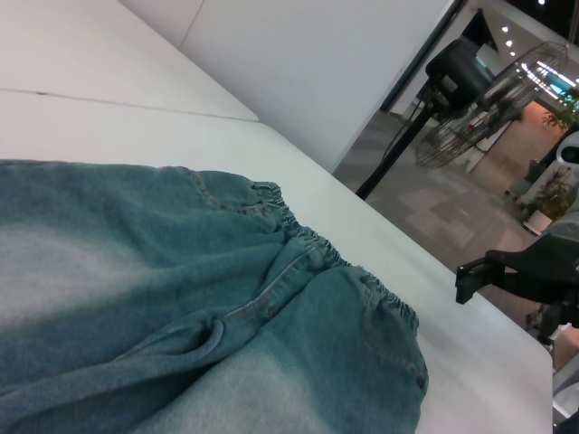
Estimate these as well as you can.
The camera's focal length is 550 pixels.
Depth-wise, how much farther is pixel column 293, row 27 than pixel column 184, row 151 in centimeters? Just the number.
33.1
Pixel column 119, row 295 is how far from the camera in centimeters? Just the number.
35.2
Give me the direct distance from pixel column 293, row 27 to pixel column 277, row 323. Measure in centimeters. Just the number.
70.5
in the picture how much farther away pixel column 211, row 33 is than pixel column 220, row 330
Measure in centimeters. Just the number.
72.1
